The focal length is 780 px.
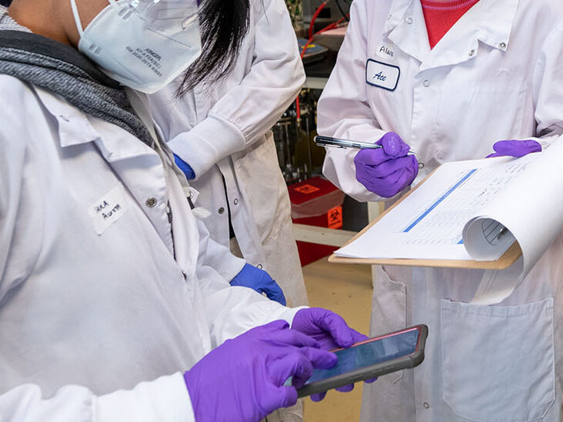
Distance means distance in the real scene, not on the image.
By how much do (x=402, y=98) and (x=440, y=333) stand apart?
0.41 metres

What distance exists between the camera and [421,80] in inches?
52.1

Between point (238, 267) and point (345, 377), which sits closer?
point (345, 377)

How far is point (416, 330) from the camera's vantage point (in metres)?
0.81

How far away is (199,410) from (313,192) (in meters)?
2.51

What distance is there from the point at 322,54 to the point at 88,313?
267 cm

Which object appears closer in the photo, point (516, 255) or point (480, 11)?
point (516, 255)

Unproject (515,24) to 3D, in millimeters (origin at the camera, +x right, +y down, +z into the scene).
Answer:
(394, -315, 1250)

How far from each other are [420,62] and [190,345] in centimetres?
70

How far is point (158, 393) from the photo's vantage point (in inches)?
27.8

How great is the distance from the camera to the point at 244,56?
1.61m

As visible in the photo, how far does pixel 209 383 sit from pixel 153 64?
33 cm

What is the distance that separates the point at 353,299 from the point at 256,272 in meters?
1.84

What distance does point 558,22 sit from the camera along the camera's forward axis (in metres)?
1.23

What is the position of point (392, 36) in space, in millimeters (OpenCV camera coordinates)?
(199, -314, 1365)

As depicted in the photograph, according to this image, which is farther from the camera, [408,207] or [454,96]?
[454,96]

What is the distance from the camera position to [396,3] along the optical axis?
4.53 ft

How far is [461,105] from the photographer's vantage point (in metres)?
1.30

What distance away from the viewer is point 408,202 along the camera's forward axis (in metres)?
1.09

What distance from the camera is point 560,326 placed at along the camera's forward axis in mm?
1242

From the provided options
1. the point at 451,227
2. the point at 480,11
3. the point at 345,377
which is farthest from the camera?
the point at 480,11

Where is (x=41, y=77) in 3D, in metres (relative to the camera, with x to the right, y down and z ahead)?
(-0.20, -0.12, 0.71)

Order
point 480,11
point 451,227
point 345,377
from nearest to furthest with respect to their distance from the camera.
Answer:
1. point 345,377
2. point 451,227
3. point 480,11
